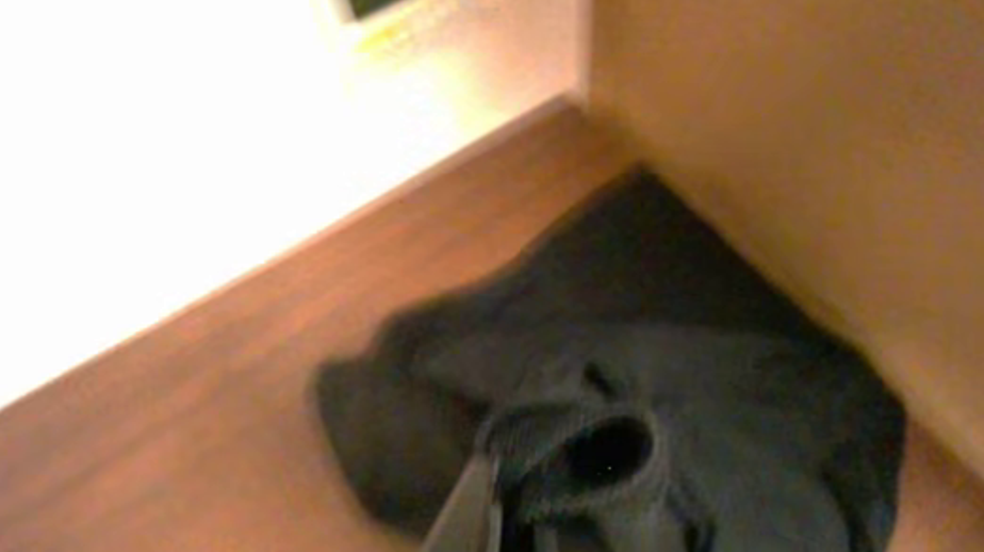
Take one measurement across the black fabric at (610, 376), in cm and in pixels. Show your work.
Real size: about 40.8 cm
Edge pixels: (404, 315), (897, 463)
Size in the image = sqrt((897 - 404)^2 + (463 - 315)^2) = 515 px
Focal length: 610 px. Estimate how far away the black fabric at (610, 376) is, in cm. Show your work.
Distance from the camera = focal length * real size / size in the image = 610 * 40.8 / 515 = 48.3 cm
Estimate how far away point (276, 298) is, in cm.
57.4
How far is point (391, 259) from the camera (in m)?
0.586
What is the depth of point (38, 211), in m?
0.432
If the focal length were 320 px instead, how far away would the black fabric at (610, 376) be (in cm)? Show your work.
Distance from the camera = focal length * real size / size in the image = 320 * 40.8 / 515 = 25.4 cm
